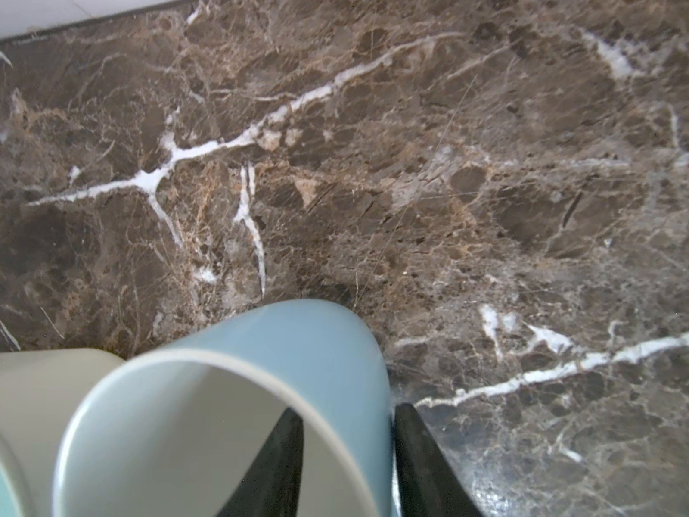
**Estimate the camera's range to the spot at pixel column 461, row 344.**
About 5.9 inches.

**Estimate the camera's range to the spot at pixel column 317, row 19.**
About 6.1 inches.

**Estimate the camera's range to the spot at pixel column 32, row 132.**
About 7.9 inches.

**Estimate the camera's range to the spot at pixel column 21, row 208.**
About 8.1 inches.

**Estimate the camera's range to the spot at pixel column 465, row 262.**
About 5.8 inches.

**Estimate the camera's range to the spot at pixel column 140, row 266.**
About 7.4 inches.

